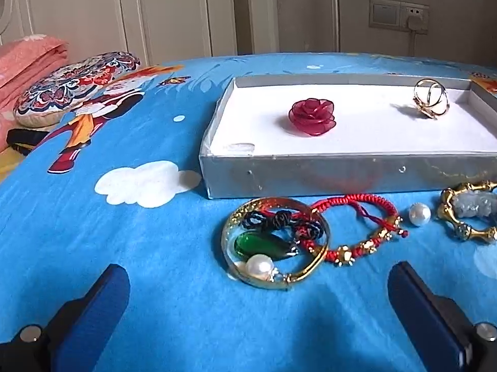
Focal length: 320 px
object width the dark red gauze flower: 0.037 metres
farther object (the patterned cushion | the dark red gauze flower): the patterned cushion
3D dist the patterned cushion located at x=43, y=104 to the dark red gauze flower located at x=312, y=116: 0.642 metres
